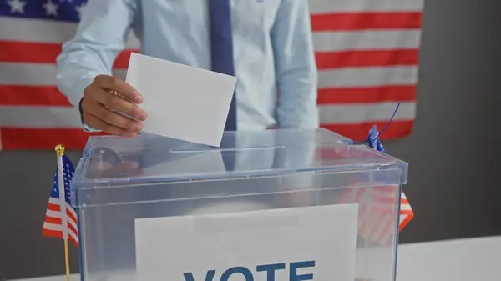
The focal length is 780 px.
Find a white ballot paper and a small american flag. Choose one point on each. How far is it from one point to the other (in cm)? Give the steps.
White ballot paper: at (181, 98), depth ≈ 100.1 cm
Small american flag: at (378, 204), depth ≈ 98.3 cm
Offset across the image ≈ 28.3 cm
Depth offset = 100.1 − 98.3 = 1.8 cm
Distance = √(offset across the image² + depth offset²) = √(28.3² + 1.8²) = 28.4 cm
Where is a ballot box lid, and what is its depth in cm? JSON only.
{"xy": [222, 158], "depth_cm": 101.6}
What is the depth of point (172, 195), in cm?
90.8
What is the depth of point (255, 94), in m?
1.43
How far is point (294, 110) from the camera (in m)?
1.48
